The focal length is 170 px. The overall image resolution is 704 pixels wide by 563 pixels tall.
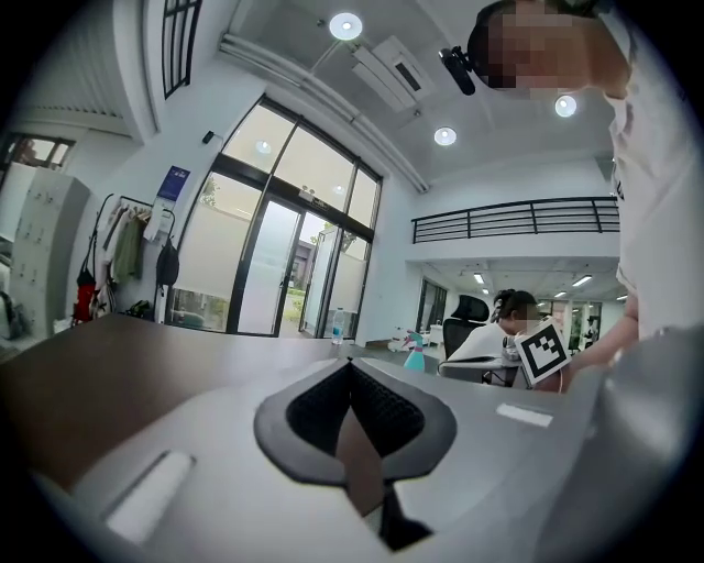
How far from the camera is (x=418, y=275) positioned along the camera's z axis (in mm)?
4937

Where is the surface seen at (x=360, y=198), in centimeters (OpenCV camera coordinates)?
(20.2, -193.6, 374.6)

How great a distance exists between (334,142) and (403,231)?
2.760m

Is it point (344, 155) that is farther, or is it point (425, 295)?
point (425, 295)

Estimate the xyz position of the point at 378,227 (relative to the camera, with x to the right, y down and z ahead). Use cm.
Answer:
(65.5, -126.6, 389.2)

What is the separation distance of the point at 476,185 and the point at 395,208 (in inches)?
89.06

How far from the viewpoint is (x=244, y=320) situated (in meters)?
2.256

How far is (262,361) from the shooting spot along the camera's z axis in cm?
49.3

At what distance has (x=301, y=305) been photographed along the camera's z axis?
3432 mm

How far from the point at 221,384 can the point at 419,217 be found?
517.6cm

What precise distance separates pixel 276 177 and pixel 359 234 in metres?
2.012

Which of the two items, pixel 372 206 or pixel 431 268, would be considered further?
pixel 431 268

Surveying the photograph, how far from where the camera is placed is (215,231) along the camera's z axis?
1923mm

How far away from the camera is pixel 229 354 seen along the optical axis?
45.8 centimetres

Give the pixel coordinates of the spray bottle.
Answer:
(414,355)

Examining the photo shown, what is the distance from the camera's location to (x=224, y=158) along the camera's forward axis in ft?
5.883

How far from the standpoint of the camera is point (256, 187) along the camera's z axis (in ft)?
7.308

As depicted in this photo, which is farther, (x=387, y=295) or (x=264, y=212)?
(x=387, y=295)
